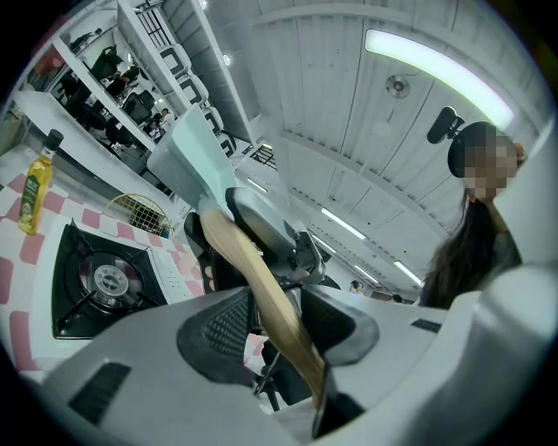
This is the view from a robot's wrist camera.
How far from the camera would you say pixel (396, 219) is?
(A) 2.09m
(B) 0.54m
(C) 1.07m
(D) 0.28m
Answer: A
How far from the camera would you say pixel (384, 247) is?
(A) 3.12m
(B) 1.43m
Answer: A
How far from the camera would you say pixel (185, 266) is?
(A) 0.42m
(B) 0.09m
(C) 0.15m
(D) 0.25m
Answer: A
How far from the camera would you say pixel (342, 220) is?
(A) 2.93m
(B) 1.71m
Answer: A
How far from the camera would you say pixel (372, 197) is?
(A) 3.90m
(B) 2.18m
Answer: B
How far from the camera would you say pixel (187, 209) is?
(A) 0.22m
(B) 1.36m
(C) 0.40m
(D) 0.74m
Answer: B
